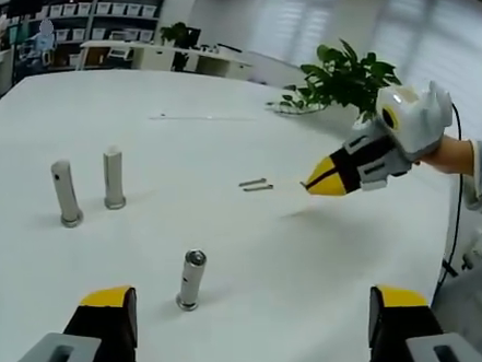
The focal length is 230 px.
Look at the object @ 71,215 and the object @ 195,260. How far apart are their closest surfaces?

12.7 centimetres.

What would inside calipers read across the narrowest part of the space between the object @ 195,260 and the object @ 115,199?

12.0 centimetres.

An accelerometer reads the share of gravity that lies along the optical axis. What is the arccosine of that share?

59°.

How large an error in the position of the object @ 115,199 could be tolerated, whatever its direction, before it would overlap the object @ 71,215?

2.9 centimetres.

